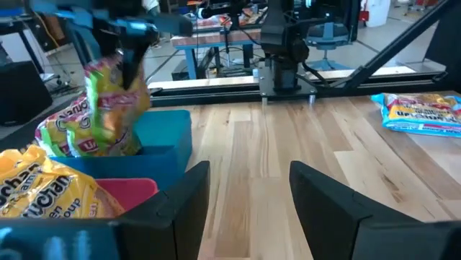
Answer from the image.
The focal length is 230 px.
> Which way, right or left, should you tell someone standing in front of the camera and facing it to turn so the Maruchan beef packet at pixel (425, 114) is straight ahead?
left
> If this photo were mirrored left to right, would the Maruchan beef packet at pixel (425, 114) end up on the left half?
yes
